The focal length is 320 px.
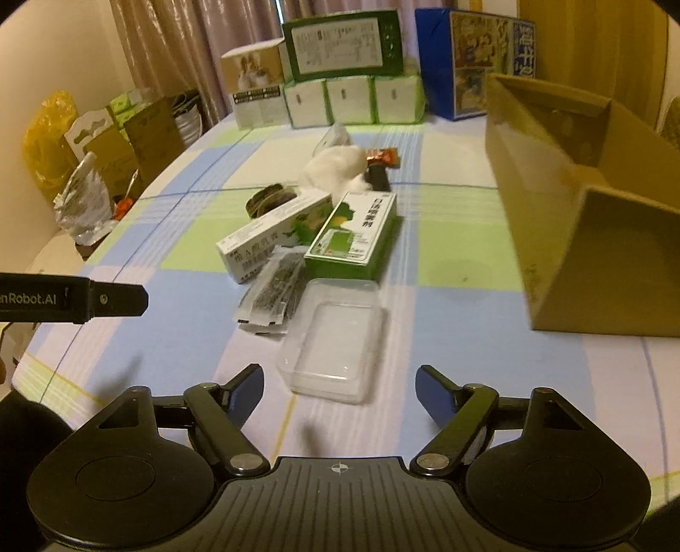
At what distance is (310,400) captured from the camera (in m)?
0.212

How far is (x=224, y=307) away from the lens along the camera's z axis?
283 millimetres

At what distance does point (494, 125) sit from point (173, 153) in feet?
4.620

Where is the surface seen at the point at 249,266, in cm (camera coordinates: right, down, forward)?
(-8.7, -2.6, 29.7)

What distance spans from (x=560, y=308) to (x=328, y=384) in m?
0.181

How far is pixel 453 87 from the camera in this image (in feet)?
1.507

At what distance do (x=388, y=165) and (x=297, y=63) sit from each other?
0.939 feet

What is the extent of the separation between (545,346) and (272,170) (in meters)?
0.433

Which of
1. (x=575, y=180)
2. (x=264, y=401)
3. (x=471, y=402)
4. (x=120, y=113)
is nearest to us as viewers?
(x=471, y=402)

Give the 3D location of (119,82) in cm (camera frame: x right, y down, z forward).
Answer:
(-138.9, -132.5, 129.1)

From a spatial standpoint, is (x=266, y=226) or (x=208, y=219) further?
(x=208, y=219)

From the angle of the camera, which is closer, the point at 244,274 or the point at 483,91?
the point at 244,274

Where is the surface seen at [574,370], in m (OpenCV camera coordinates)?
(0.178, 0.059, 0.190)

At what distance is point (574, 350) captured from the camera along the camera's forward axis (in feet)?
0.657

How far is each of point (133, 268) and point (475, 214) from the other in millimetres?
425

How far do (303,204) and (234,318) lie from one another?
0.437ft

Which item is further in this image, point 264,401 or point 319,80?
point 319,80

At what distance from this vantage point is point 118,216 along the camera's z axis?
94.0 centimetres

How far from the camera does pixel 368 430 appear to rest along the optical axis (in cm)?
19.3

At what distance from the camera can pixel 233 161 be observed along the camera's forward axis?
0.508 meters

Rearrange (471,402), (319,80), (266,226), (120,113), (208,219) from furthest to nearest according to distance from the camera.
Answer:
(120,113) > (319,80) > (208,219) > (266,226) > (471,402)

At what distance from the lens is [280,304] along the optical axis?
25.3 cm

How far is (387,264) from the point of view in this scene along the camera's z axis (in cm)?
29.2
